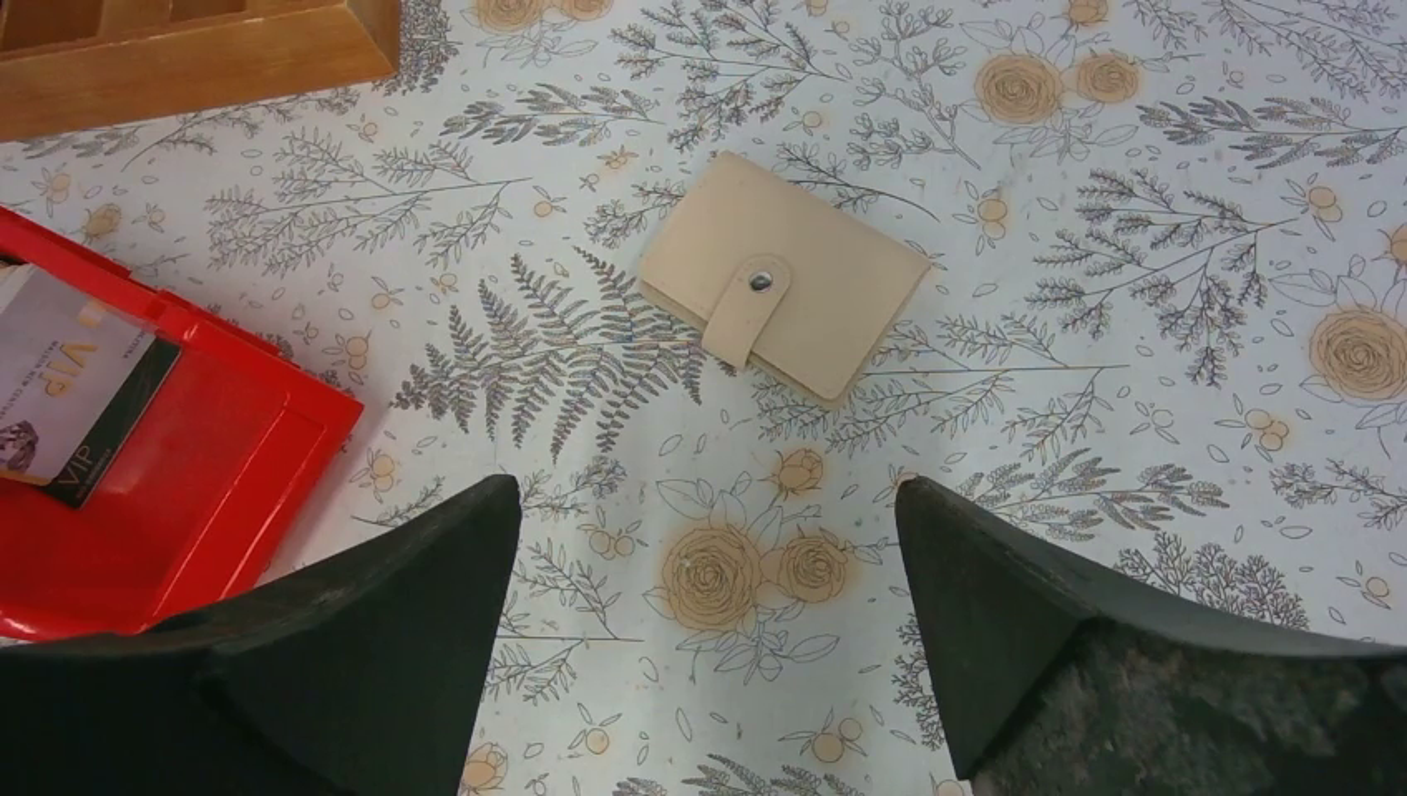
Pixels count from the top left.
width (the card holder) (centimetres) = 11
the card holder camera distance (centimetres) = 30
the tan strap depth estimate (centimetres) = 30
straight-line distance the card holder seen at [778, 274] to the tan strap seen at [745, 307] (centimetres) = 2
